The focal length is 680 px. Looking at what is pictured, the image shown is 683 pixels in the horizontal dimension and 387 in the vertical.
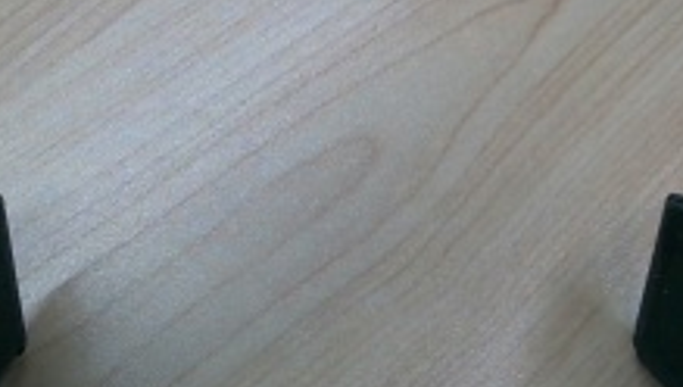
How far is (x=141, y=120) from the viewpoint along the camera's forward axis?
11.3 cm

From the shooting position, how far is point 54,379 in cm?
9.3

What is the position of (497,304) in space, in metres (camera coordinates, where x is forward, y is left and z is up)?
(0.104, -0.023, -0.017)

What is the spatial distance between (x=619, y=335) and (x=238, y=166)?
0.064 meters

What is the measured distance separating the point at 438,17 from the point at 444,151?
28mm

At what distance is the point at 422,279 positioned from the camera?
0.105m

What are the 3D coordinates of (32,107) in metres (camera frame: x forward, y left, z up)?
(0.112, 0.052, 0.014)

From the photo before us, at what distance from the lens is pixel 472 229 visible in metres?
0.109

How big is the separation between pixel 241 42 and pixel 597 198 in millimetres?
66

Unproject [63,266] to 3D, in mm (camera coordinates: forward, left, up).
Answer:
(100, 43, -11)

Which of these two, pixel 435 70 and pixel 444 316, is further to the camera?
pixel 435 70

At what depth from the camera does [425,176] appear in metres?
0.113

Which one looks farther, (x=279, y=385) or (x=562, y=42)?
(x=562, y=42)

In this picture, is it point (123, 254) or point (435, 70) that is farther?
point (435, 70)

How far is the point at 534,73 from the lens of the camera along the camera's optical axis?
12.4 centimetres

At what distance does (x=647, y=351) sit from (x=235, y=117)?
0.073m

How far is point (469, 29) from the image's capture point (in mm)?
127

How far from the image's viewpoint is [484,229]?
10.9 centimetres

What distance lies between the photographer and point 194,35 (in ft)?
0.397

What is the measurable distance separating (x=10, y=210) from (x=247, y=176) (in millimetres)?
38
